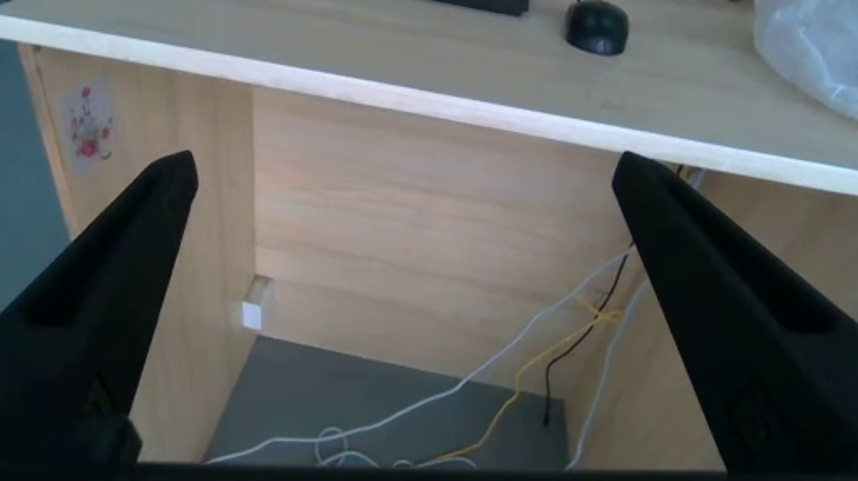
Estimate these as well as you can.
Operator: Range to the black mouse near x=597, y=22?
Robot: about 0.448 m
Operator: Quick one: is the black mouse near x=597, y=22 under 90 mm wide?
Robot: yes
